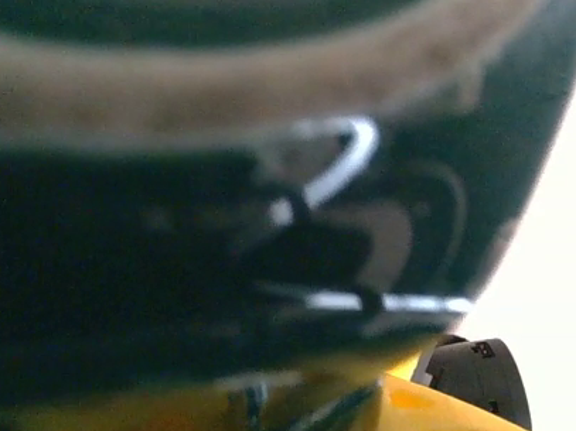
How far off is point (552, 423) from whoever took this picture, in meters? ~0.615m
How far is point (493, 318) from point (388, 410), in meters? ~0.589m
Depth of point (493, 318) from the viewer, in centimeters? ~61.4cm
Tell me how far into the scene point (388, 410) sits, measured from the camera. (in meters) ~0.075m
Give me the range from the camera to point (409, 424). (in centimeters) ~7.1cm
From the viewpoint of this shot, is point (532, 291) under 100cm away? yes
